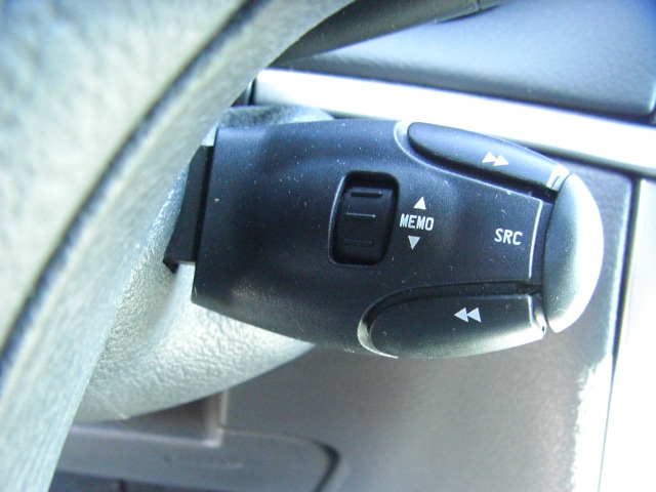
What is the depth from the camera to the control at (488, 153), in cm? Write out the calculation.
Edges: (407, 132), (568, 175)
True size parallel to the image plane ≈ 3.4 cm
Size in pixels = √((568 − 407)² + (175 − 132)²) = 167 px
Focal length ≈ 720 px
Distance = focal length × true size ÷ size in pixels = 720 × 3.4 ÷ 167 = 14.7 cm
